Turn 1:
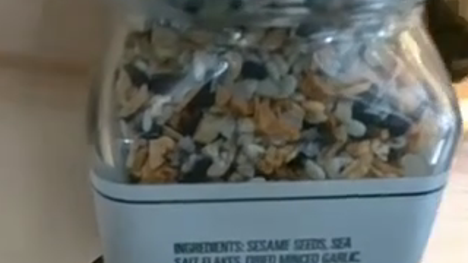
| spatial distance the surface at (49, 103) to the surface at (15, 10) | 0.017m |
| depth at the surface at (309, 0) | 0.046m |
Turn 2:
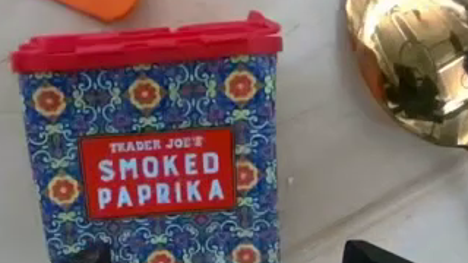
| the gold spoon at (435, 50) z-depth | 0.157m |
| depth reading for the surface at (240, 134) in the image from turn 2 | 0.114m |
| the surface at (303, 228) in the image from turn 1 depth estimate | 0.054m |
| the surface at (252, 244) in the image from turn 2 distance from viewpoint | 0.120m |
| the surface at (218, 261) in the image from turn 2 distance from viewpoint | 0.120m |
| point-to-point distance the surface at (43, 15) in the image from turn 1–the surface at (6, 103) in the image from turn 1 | 0.018m |
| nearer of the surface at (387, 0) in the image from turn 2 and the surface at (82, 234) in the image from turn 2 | the surface at (82, 234) in the image from turn 2 |
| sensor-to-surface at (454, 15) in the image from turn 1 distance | 0.089m |
